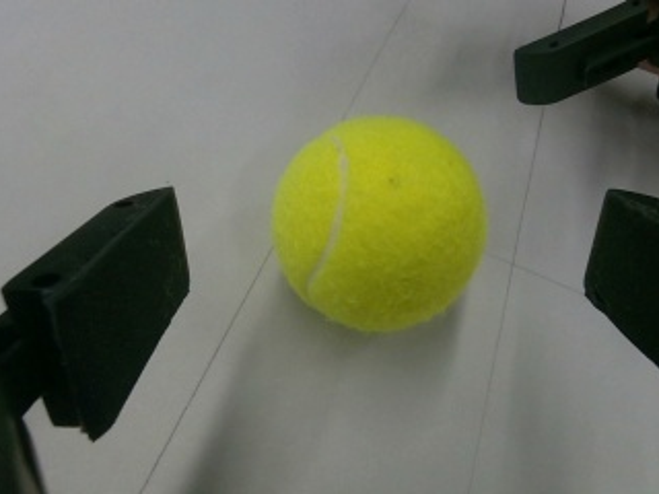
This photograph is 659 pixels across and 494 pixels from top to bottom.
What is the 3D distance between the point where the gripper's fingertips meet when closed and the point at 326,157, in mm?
26

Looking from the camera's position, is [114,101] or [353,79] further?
[353,79]

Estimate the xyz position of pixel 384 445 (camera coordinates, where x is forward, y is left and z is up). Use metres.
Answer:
(0.141, -0.017, -0.063)

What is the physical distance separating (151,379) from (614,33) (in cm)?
18.3

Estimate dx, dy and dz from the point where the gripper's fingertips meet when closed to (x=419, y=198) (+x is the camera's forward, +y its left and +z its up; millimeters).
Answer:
(5, -11, 8)

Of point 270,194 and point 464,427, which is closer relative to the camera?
point 464,427

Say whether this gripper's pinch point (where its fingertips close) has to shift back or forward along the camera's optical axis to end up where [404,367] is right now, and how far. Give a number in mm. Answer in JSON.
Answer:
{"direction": "forward", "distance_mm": 47}

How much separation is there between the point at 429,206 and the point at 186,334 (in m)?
0.090

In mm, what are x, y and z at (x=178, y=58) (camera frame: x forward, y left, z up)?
(211, 70, 87)

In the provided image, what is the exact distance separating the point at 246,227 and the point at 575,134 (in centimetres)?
18.0

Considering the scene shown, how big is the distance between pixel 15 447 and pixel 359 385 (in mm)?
115

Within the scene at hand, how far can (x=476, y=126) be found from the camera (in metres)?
0.221

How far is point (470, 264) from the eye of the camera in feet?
0.405

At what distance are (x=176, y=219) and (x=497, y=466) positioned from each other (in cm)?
12.6

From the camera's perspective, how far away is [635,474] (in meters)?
0.146

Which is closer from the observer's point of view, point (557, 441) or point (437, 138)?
point (437, 138)

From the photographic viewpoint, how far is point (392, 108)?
218mm

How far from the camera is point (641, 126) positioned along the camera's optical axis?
24.3cm

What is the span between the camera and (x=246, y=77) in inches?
8.36

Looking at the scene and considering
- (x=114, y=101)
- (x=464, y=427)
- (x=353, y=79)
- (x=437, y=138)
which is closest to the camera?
(x=437, y=138)

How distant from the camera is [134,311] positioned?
0.256ft

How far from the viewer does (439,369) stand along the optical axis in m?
0.156

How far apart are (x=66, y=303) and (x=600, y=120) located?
0.269 metres

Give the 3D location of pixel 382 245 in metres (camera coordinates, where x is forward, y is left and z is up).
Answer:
(0.111, -0.013, 0.000)

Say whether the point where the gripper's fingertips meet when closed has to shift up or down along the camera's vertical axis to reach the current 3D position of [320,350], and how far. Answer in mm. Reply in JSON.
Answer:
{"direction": "down", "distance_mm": 40}

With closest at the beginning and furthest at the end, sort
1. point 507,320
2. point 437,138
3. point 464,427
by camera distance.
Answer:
point 437,138 → point 464,427 → point 507,320

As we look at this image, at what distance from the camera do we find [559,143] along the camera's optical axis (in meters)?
0.224
